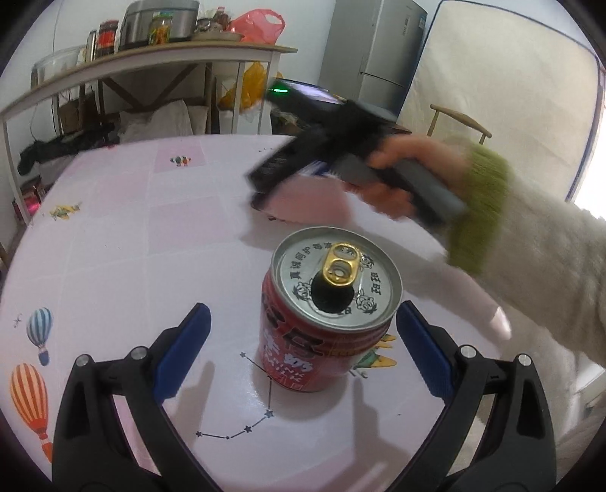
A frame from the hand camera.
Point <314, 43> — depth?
Around 156.8 cm.
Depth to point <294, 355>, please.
Around 9.4 cm.
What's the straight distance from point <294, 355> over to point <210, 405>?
Around 7.9 cm.
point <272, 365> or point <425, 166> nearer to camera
Point <272, 365>.
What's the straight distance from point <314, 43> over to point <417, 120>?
Around 118.5 cm.
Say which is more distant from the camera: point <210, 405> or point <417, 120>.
Point <417, 120>.
